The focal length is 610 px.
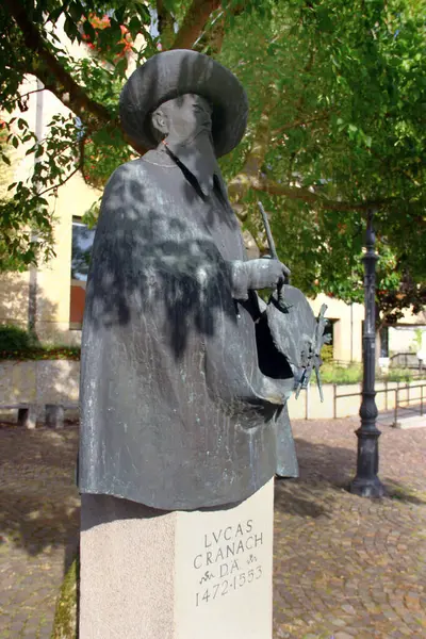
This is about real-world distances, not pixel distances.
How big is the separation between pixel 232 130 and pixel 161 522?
1.88 m

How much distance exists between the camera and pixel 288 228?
385 inches

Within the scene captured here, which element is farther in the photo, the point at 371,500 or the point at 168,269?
the point at 371,500

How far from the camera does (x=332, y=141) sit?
327 inches

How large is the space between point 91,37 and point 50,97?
501 inches

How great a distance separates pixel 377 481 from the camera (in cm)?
860

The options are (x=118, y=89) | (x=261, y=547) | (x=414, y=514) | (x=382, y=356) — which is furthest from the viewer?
(x=382, y=356)

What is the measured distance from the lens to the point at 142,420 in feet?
8.21

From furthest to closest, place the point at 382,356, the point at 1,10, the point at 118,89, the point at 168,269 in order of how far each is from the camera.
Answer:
the point at 382,356 > the point at 118,89 > the point at 1,10 > the point at 168,269

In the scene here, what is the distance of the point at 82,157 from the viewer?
23.4ft

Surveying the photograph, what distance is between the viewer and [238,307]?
263 centimetres

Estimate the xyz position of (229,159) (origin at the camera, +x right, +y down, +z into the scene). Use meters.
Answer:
(0.23, -2.24, 8.53)

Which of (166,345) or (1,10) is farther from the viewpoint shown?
(1,10)

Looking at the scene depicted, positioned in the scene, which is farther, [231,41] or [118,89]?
[118,89]

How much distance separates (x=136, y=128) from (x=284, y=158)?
6830 mm

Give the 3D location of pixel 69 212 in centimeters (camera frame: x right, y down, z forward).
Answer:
(-420, -314, 1792)

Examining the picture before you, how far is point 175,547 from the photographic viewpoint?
2.50 metres

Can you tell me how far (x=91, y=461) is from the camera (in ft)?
8.15

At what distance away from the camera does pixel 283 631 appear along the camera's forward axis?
4492mm

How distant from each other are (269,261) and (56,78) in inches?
174

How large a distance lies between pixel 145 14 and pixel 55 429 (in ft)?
31.3

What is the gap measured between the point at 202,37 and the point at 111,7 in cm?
156

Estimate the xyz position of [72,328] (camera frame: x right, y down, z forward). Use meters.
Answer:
(-4.23, 0.27, 18.44)
